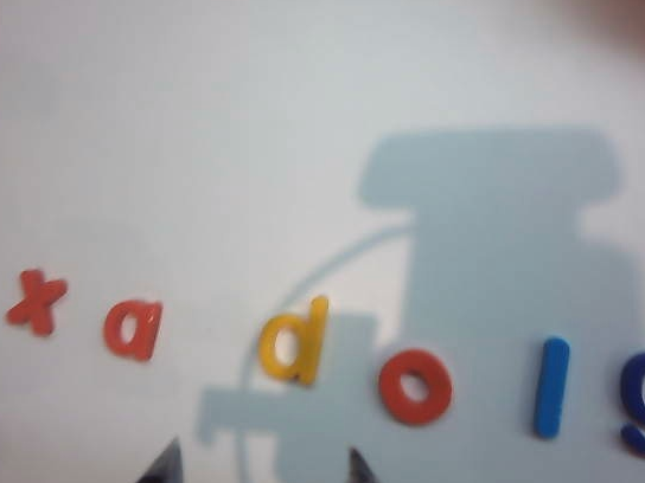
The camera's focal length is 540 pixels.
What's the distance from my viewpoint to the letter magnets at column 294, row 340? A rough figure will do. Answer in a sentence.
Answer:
In camera coordinates, the letter magnets at column 294, row 340 has a depth of 0.20 m.
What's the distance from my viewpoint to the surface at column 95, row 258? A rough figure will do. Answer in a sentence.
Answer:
The camera is separated from the surface at column 95, row 258 by 0.22 m.
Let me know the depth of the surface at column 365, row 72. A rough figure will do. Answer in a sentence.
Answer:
Relative to the camera, the surface at column 365, row 72 sits at a depth of 0.20 m.
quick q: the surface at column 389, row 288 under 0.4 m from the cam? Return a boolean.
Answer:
true
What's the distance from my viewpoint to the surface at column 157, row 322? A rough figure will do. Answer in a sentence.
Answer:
The surface at column 157, row 322 is at a depth of 0.21 m.
